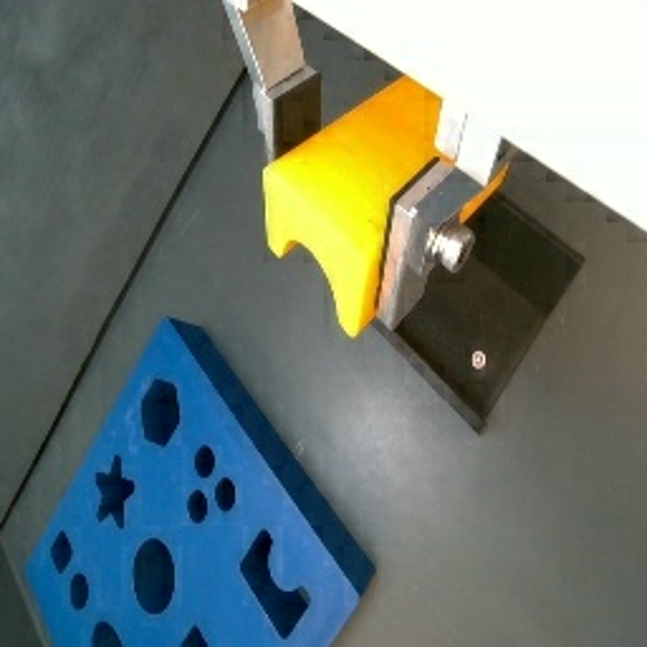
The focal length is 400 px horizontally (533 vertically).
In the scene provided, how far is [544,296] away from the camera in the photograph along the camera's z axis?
10.61 inches

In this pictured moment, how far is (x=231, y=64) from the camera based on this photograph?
1.274 ft

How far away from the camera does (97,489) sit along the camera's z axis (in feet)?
1.130

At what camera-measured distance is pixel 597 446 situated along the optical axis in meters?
0.261

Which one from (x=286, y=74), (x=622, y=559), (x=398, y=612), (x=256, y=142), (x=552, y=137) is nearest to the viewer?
(x=552, y=137)

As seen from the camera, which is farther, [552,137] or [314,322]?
[314,322]

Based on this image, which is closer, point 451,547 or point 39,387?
point 451,547

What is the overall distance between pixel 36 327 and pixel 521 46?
1.528 ft

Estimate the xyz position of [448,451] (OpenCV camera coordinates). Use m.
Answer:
(0.099, 0.070, 0.294)

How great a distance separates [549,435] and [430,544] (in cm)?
10.2

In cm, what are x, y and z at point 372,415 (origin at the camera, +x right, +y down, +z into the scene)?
(4.5, 5.4, 31.7)

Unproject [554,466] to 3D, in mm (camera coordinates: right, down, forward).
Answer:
(164, 72, 269)

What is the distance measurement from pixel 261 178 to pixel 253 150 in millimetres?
25

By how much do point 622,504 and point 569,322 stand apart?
0.093m

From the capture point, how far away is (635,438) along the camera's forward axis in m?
0.255

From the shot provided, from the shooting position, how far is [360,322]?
130mm

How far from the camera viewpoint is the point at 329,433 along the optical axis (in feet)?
1.076

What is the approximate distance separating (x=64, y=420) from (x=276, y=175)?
1.374 ft

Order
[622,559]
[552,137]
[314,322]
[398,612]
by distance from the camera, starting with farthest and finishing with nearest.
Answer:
[314,322], [398,612], [622,559], [552,137]

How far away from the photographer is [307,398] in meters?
0.338

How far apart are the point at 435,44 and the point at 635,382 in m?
0.270

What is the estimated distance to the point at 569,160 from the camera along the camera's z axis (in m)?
0.068

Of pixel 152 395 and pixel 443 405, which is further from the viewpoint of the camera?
pixel 152 395
